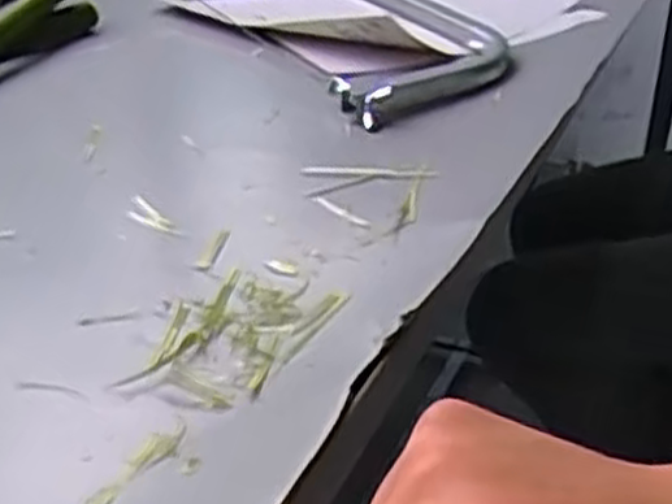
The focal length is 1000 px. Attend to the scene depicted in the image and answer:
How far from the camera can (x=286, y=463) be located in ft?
1.027

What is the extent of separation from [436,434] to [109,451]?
0.426ft

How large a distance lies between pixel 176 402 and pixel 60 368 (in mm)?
50

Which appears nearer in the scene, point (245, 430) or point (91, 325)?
point (245, 430)

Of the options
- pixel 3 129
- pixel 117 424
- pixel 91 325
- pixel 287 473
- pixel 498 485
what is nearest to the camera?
pixel 498 485

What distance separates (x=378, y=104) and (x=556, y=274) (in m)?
0.475

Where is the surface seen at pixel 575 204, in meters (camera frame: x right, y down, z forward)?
(0.260, -0.050, 1.104)

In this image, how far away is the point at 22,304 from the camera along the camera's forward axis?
16.70 inches

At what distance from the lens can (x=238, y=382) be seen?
362 millimetres

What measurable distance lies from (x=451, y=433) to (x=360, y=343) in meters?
0.126

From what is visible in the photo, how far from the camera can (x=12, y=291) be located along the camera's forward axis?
432 mm

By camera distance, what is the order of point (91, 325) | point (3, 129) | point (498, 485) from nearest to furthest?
point (498, 485)
point (91, 325)
point (3, 129)

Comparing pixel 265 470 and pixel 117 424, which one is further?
pixel 117 424

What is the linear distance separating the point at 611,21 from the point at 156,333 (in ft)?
1.571

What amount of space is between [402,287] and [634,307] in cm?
64.0

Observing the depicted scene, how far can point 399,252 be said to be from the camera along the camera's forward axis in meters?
0.437

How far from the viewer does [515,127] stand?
23.65 inches

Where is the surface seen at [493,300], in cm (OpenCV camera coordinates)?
(15.8, 5.0, 100.8)

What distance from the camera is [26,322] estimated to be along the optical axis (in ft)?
1.341

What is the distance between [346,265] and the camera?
43.7cm

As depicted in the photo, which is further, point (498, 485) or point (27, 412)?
point (27, 412)

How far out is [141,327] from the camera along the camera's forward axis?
40.6 centimetres

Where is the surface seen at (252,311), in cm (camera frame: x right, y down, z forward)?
(-3.4, 2.4, 40.7)
